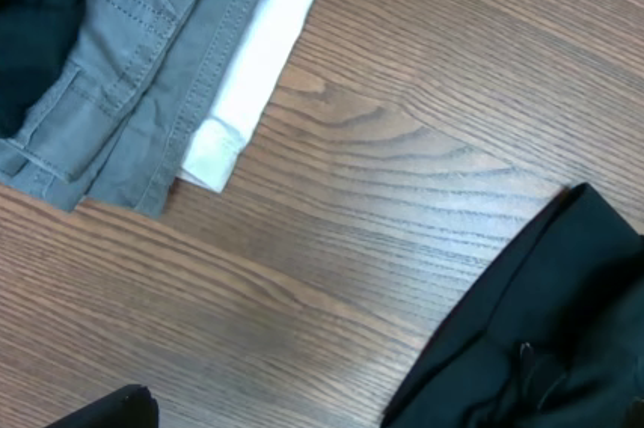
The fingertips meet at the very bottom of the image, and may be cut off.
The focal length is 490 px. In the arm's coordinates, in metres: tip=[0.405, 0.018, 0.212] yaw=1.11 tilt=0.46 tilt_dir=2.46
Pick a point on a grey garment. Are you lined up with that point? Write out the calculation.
Grey garment: at (100, 143)
Where the gripper would land: (352, 290)
Gap right in the image ≈ -0.127 m
Gap up in the image ≈ 0.079 m
Image right, in the arm's axes = (cos(yaw), sin(yaw)) = (cos(1.11), sin(1.11)) = (0.445, 0.896)
Image up, in the arm's axes = (-sin(yaw), cos(yaw)) = (-0.896, 0.445)
Move = gap right · image right + gap up · image up = -0.127 · (0.445, 0.896) + 0.079 · (-0.896, 0.445) = (-0.127, -0.079) m
Goal = tip + move = (0.405, 0.018) + (-0.127, -0.079) = (0.278, -0.061) m
Length of the move = √((-0.127)² + (-0.079)²) = 0.150 m
Lined up (within 0.02 m)? 0.150 ≥ 0.02, so no
